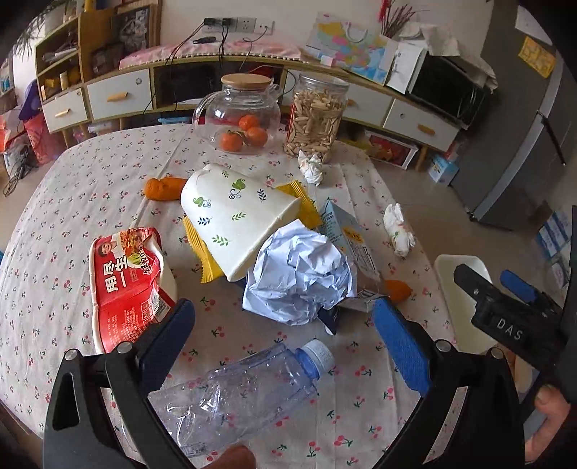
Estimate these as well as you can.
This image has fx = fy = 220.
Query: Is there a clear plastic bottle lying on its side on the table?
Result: Yes, there is.
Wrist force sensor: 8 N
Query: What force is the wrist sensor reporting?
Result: The wrist force sensor reads 8 N.
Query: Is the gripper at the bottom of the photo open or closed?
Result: The gripper is open.
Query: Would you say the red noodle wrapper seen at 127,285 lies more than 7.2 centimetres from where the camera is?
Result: yes
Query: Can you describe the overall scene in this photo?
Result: A gripper reaches over a table with a patterned cloth, where crumpled packaging and other discarded items are piled up. Two glass jars stand toward the back of the table. Behind it are a long counter with drawers and a large grey appliance.
